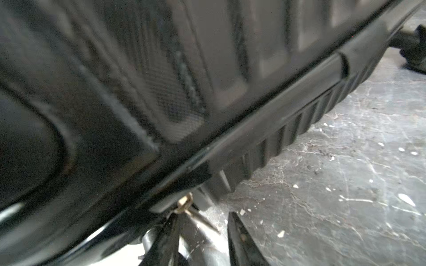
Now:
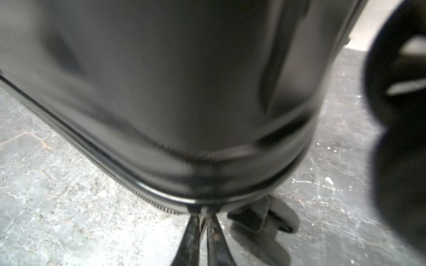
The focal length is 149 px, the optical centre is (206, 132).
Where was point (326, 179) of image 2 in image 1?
[400, 197]
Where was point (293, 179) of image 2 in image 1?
[341, 196]
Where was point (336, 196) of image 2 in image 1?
[422, 225]
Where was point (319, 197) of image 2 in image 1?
[388, 224]
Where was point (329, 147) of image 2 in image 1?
[401, 149]
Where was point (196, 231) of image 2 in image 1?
on the gripper
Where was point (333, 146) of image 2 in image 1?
[409, 146]
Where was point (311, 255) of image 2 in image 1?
out of view
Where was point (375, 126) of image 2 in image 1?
out of view
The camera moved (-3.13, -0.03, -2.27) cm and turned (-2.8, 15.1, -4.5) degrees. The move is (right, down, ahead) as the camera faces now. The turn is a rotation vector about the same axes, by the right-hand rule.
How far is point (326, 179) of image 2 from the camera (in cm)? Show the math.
Match in image 1: (400, 197)
Lens distortion: small, but non-square pixels can throw off triangulation
Estimated depth ≈ 18.6 cm
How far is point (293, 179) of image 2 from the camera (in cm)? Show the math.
Match in image 1: (341, 196)
Lens distortion: small
Without the rotation = (341, 196) rotated by (2.8, -15.1, 4.5) degrees = (277, 185)
Disparity in x = 277 − 293 = -16 px
Pixels from centre = 277 − 206 = 71 px
Depth = (focal length × move right − pixels from centre × move ahead) ÷ disparity = (149 × (-3.13) − 71 × (-2.27)) ÷ (-16) = (-466.37 − (-161.17)) ÷ (-16) = -305.2 ÷ (-16) = 19.1 cm
